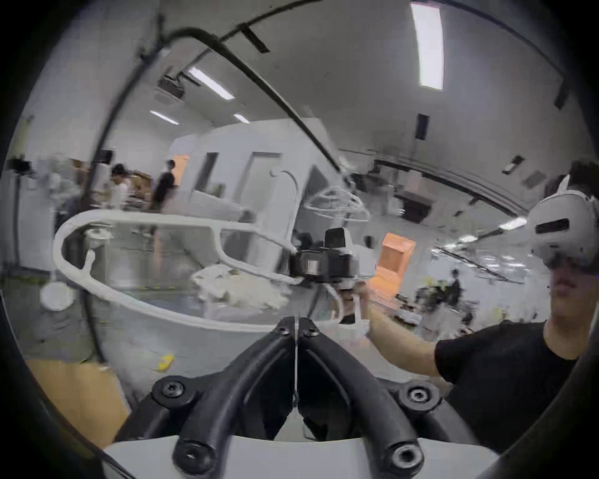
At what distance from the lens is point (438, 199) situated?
4.48m

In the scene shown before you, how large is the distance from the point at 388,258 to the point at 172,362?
20.497 ft

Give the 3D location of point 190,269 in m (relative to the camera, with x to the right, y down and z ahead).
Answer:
(-1.721, 0.454, 2.444)

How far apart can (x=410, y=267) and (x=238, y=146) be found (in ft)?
21.57

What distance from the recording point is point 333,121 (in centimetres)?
467.3

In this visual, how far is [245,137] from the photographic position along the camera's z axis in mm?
3410

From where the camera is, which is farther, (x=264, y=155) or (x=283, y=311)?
(x=264, y=155)

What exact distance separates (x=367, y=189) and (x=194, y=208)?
215.18 inches

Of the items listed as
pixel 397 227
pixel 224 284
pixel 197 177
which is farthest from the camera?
pixel 397 227

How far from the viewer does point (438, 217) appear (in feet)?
16.31

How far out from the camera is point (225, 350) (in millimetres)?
1280

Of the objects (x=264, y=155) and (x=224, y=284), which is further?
(x=264, y=155)

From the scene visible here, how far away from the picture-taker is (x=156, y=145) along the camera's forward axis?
4.16 m

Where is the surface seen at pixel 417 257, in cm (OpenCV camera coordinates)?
(429.5, 60.4, 553.7)

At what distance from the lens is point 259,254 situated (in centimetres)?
274.9

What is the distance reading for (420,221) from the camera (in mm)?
5617

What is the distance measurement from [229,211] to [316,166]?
178.5cm

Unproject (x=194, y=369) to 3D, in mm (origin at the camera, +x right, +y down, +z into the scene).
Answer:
(-787, 959, 939)

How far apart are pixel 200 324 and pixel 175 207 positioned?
3.88m

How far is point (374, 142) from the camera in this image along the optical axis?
15.001 feet

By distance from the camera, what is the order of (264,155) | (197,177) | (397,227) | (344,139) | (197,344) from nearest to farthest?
(197,344) < (264,155) < (197,177) < (344,139) < (397,227)

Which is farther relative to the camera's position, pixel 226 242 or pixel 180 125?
pixel 180 125

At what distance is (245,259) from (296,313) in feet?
3.77
